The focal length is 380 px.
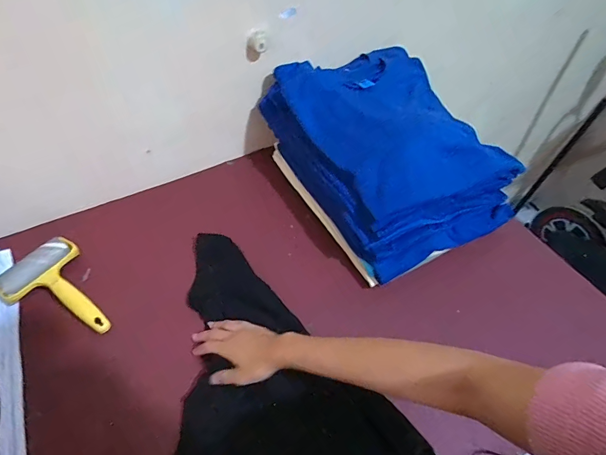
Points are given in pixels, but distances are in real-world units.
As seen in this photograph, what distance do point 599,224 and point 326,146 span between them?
1337 mm

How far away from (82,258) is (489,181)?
65.3cm

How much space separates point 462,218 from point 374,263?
165mm

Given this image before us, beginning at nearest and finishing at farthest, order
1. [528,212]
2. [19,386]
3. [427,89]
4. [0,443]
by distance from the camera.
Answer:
[0,443]
[19,386]
[427,89]
[528,212]

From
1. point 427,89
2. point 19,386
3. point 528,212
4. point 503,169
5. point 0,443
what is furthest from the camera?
point 528,212

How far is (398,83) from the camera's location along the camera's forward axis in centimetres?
66.4

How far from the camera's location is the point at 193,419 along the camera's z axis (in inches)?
18.12

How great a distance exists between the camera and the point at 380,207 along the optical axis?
54.9cm

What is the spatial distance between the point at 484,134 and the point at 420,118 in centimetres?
129.3

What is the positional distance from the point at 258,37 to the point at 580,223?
1446 mm

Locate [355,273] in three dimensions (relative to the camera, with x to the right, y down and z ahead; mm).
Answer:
(84, 73, 610)

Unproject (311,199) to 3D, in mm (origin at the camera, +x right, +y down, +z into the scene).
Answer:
(15, -49, 669)

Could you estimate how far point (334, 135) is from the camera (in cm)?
60.4

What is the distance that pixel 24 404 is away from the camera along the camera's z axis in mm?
461

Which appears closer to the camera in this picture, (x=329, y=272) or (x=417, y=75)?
(x=329, y=272)

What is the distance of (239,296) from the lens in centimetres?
55.7

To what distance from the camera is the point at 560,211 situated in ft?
4.913

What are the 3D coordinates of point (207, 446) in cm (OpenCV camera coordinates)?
(-11.2, 25.7, 44.2)

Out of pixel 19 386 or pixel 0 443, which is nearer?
pixel 0 443

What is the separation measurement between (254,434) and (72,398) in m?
0.244

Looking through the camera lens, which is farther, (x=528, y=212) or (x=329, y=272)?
(x=528, y=212)

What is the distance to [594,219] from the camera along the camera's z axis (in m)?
1.430

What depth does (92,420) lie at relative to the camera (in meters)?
0.474
